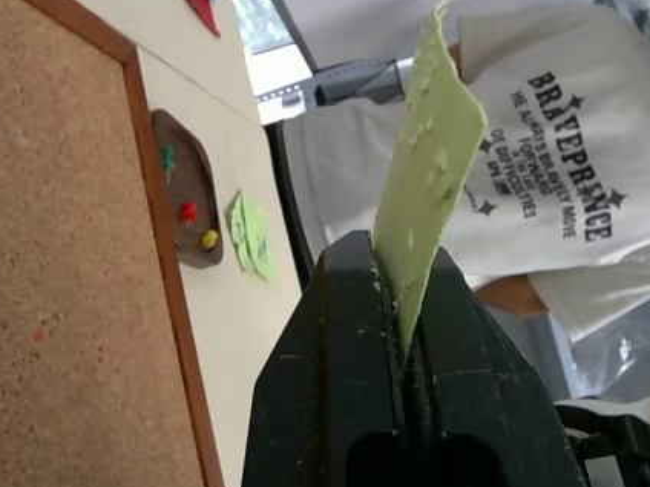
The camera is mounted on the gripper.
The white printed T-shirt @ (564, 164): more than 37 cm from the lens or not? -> yes
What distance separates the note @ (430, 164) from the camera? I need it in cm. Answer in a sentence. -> Relative to the camera, the note @ (430, 164) sits at a depth of 7.1 cm.
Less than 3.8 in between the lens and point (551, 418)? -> yes
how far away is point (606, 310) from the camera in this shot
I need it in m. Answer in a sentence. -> The distance from the camera to point (606, 310) is 0.993 m.
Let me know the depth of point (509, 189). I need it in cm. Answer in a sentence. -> The distance from the camera to point (509, 189) is 91.2 cm.
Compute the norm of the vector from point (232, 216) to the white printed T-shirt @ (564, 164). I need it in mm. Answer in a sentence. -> The vector from point (232, 216) to the white printed T-shirt @ (564, 164) has a length of 624 mm.
